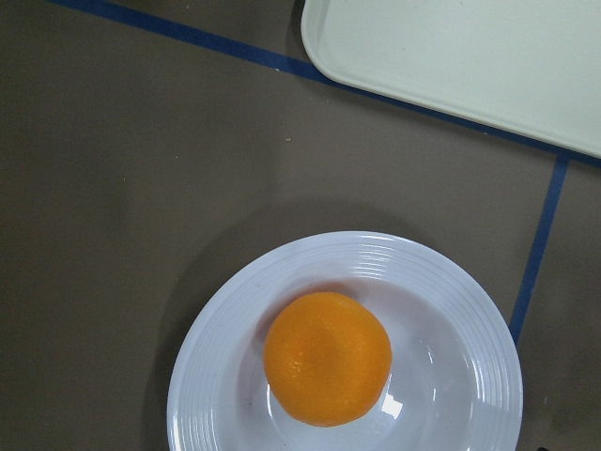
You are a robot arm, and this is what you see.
[request] Tell me how far it is between the surface at (530, 237) and the surface at (497, 346).
[reply] 3.4 in
[request] Point to the orange. It may not be in the frame, in which case answer null.
[reply] (326, 356)
[request] The white round plate at (203, 376) is how far from the camera? It may not be in the frame, in which case answer null.
[reply] 10.2 in
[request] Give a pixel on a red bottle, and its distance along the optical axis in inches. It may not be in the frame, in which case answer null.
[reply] null
